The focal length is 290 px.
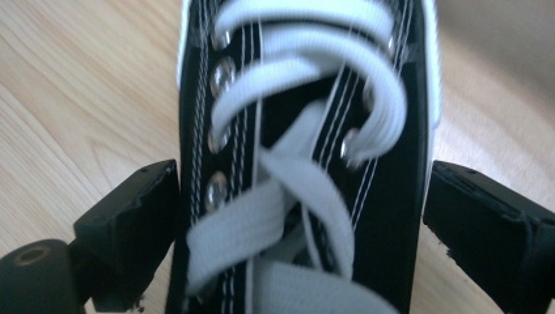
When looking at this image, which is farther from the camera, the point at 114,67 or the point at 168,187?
the point at 114,67

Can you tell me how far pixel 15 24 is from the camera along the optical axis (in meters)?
0.146

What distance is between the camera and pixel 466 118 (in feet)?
0.386

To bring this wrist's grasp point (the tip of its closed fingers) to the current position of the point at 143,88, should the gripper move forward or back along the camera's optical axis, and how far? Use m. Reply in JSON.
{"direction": "forward", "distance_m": 0.023}

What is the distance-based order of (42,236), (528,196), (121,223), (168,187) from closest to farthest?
(121,223) < (168,187) < (528,196) < (42,236)

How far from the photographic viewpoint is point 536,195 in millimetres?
113

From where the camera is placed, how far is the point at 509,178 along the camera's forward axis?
0.114 m

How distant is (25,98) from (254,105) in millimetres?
147

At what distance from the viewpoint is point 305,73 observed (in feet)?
0.214

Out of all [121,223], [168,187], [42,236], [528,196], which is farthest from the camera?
[42,236]

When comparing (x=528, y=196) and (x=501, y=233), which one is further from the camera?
(x=528, y=196)

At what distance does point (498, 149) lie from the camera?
116 mm

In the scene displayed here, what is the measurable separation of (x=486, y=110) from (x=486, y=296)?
0.247 ft

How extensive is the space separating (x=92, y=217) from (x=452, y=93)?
13.4cm

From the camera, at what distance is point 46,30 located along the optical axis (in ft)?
0.472

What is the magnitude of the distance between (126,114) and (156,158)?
27 millimetres

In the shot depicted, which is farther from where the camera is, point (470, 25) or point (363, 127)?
point (470, 25)

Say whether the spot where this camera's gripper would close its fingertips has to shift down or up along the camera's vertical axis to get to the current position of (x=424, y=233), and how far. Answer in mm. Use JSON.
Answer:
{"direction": "down", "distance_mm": 25}

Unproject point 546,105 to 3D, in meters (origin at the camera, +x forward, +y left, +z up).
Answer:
(0.114, -0.109, 0.021)

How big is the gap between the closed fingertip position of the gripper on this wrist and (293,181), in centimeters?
5.2

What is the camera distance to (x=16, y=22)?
0.146 metres

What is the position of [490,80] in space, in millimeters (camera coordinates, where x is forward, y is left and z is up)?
(117, -89, 32)

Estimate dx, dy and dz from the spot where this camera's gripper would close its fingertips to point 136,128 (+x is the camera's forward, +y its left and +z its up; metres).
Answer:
(0.022, 0.075, 0.020)

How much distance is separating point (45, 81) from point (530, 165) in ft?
0.737

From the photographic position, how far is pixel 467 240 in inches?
2.88

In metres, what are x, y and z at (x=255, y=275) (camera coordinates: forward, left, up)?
(0.058, 0.004, -0.024)
